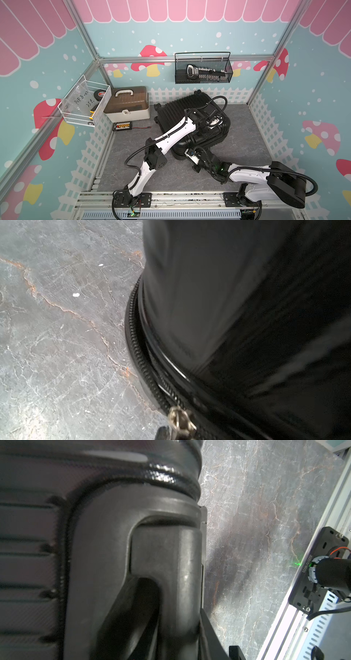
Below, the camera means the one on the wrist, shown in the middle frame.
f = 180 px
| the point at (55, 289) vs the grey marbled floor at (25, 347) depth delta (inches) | 1.8 |
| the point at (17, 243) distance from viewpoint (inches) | 10.9 |
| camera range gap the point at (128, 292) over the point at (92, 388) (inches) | 2.8 |
